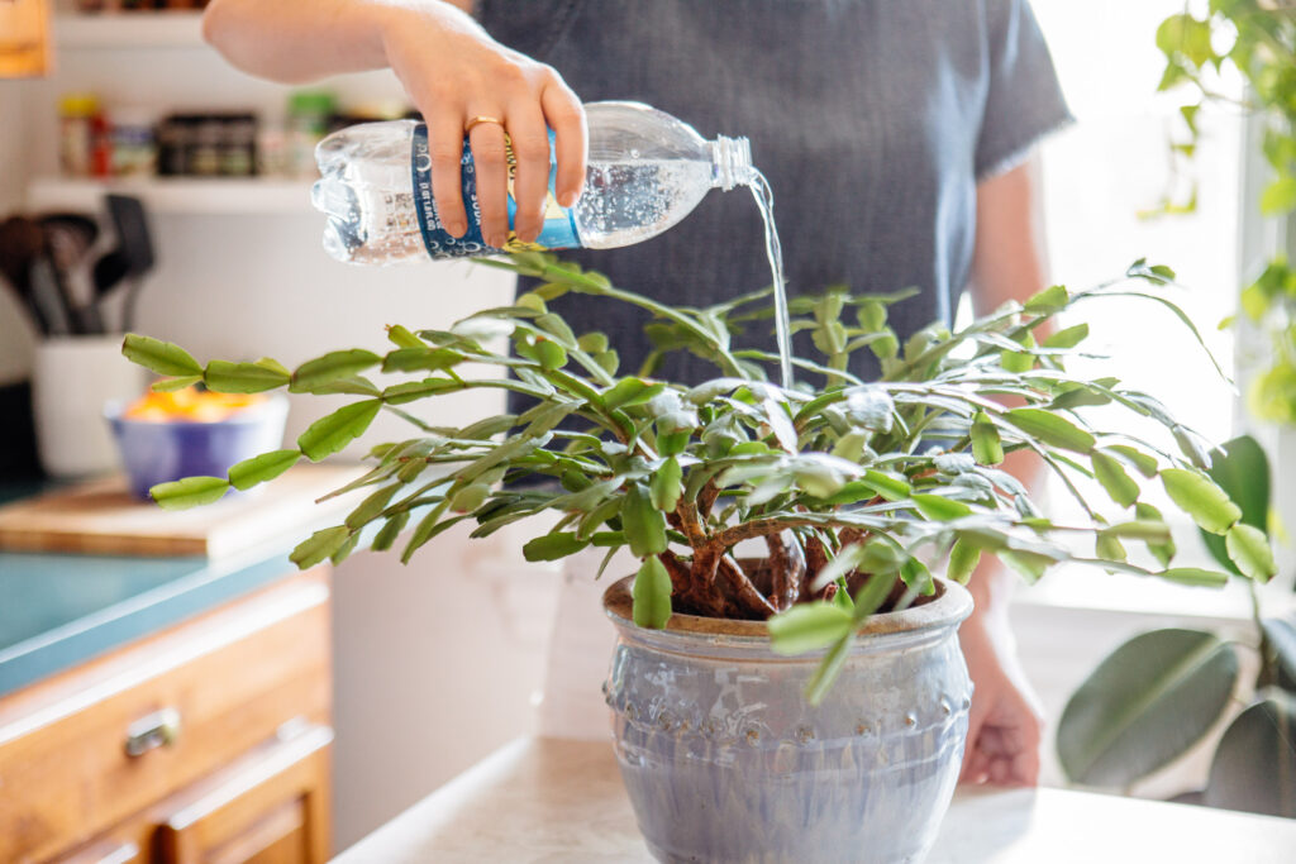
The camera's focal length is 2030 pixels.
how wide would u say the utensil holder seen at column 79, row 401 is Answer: 12cm.
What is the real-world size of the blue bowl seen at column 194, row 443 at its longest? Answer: 16cm.
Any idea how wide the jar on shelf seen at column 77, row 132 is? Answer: 4cm.
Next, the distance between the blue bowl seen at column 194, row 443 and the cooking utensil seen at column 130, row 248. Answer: 35cm.
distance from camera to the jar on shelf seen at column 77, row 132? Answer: 224cm.
